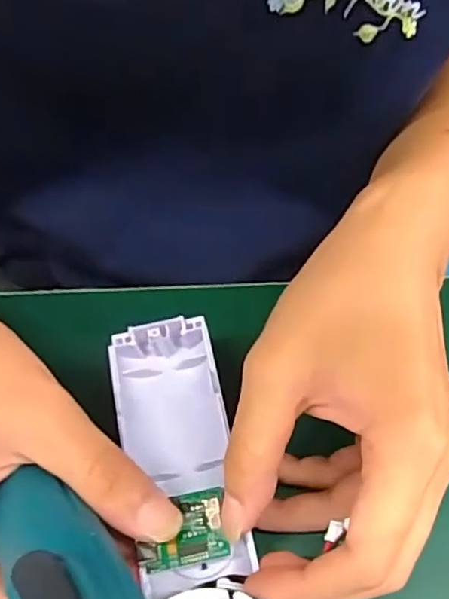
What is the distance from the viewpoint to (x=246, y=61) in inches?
11.89

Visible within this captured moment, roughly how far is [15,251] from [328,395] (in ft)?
0.969

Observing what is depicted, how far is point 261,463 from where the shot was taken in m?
0.178

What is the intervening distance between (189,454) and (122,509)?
0.161ft

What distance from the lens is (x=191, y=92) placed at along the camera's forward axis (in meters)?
0.318

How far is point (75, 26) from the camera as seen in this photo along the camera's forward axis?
0.288m

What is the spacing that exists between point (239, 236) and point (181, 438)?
16.5cm

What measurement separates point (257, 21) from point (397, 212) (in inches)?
4.91

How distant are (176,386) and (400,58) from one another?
0.177 m

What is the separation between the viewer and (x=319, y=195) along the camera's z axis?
33.3 cm

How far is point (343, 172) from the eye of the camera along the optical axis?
0.317 meters

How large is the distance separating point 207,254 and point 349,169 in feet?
0.359

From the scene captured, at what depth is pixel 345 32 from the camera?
276mm

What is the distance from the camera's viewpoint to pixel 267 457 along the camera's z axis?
0.584ft

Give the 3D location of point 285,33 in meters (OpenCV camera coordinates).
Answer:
(0.033, -0.114, 0.290)

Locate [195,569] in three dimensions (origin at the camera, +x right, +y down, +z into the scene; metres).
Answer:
(-0.013, 0.104, 0.194)

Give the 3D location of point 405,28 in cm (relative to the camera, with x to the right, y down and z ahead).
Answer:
(8.1, -10.9, 25.8)

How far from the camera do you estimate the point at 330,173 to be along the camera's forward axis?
1.055 feet
